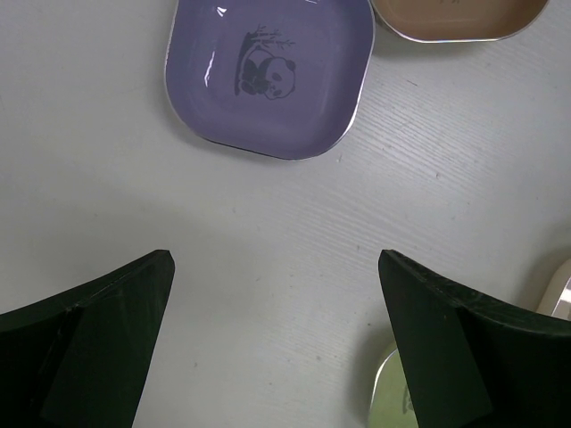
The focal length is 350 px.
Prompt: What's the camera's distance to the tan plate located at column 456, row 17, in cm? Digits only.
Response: 28.3

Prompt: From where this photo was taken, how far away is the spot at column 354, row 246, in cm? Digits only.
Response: 30.8

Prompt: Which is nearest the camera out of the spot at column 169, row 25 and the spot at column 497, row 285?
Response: spot at column 169, row 25

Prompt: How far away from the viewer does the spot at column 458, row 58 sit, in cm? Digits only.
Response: 28.9

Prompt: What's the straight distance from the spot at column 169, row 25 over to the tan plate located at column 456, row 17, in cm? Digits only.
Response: 23.2

